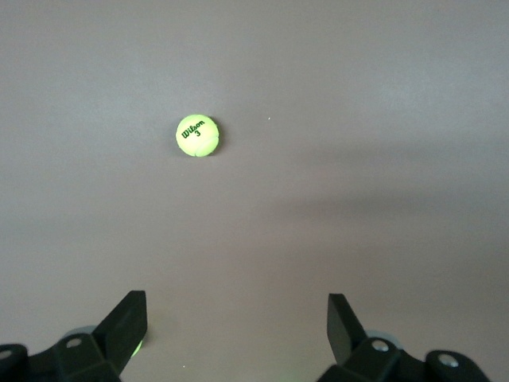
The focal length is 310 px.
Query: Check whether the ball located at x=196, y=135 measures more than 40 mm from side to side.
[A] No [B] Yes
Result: [B]
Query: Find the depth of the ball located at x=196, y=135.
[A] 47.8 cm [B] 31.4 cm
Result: [A]
